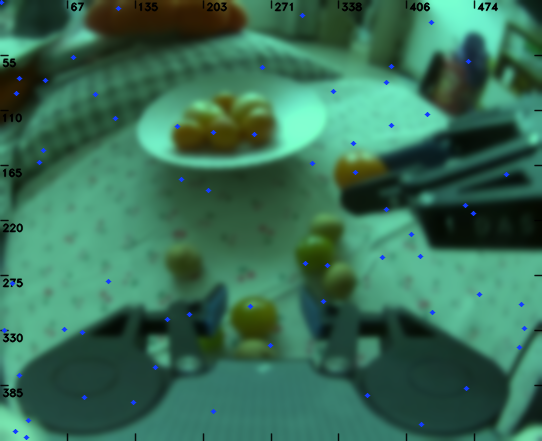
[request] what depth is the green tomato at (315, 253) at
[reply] 18.4 cm.
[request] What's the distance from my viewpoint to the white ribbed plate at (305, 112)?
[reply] 27.0 cm.
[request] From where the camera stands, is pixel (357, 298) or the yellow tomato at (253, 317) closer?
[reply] The yellow tomato at (253, 317).
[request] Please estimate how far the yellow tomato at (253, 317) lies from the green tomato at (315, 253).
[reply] 6.6 cm.
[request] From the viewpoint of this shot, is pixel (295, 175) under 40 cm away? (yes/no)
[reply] Yes.
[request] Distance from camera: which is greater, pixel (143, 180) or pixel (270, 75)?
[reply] Pixel (270, 75).
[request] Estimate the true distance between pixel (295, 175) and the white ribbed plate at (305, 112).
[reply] 8.4 cm.
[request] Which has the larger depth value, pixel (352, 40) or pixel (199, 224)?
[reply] Pixel (352, 40).
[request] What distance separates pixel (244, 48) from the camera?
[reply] 35.2 cm.
